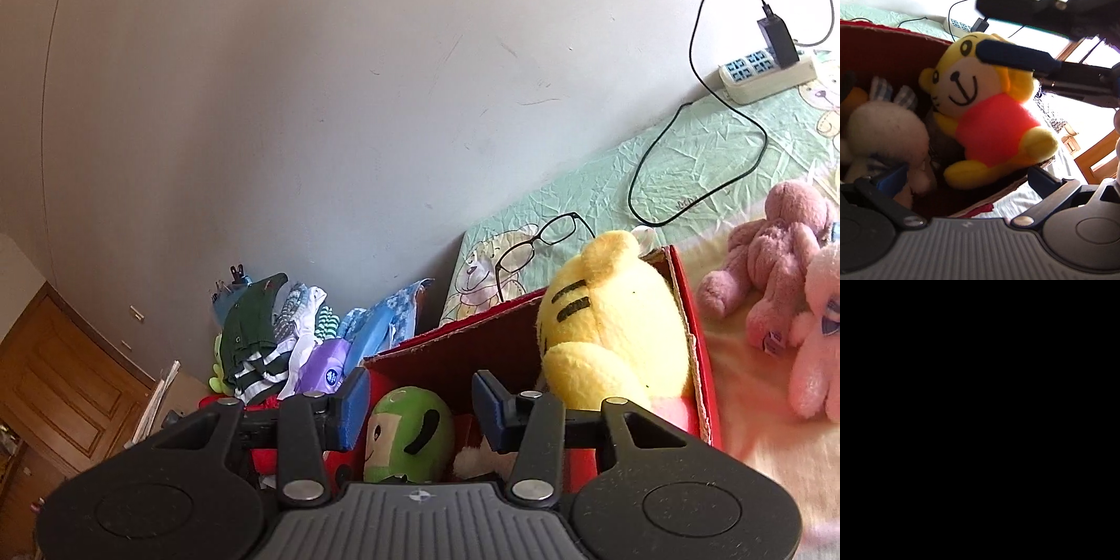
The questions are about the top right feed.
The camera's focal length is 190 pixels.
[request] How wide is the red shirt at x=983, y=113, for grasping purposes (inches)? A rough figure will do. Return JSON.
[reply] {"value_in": 3}
